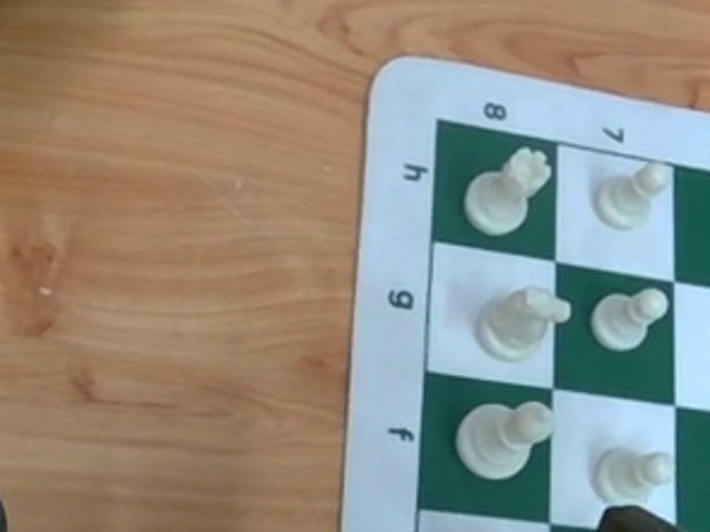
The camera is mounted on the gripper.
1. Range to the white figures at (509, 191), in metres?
It's 0.291m away.
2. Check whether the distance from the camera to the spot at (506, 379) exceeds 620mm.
no
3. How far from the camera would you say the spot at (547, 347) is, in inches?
I'd say 11.4in.
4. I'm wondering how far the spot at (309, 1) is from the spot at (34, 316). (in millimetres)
roughly 121mm
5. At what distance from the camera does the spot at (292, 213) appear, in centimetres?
Estimated at 28.5cm.
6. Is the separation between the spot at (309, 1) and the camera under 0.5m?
yes
